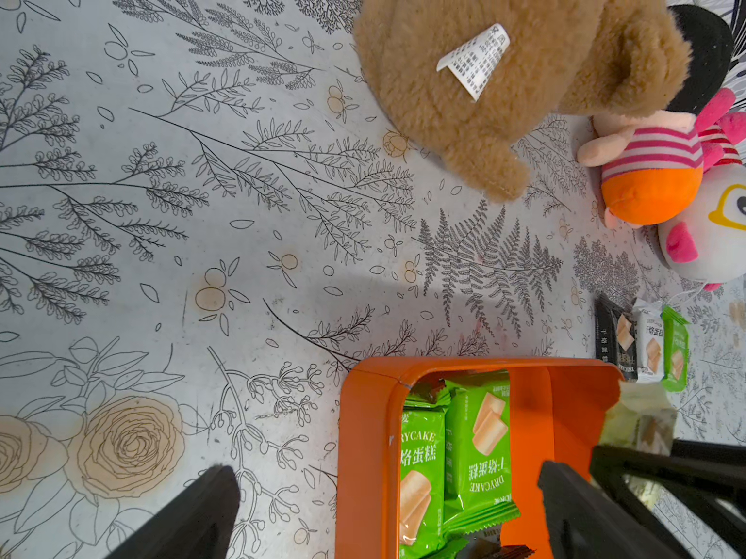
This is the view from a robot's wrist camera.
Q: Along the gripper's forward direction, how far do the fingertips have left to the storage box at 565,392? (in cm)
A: 13.5 centimetres
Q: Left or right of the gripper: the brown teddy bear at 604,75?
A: Right
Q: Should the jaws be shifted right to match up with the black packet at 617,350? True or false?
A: True
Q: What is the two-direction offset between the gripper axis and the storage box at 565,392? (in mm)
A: 145 millimetres right, then 95 millimetres down
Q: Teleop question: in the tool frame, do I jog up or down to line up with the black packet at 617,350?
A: Down
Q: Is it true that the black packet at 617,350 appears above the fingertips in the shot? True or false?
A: True
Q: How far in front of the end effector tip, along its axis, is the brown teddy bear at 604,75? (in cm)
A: 20.5 centimetres
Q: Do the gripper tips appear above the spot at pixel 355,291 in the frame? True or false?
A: False
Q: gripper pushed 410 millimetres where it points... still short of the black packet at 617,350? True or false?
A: False
